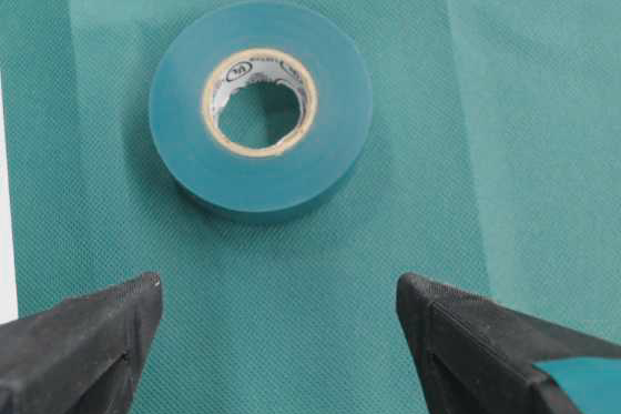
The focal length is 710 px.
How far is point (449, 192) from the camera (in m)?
0.235
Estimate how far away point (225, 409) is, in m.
0.225
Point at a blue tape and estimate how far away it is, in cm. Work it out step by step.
Pixel: (250, 189)
Endpoints: (168, 50), (350, 166)
Size in pixels = √((350 - 168)² + (166 - 50)²) = 216 px
Real size ≈ 7.2 cm
Distance = focal length · real size / size in pixels = 710 · 7.2 / 216 = 23.7 cm
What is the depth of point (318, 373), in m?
0.226
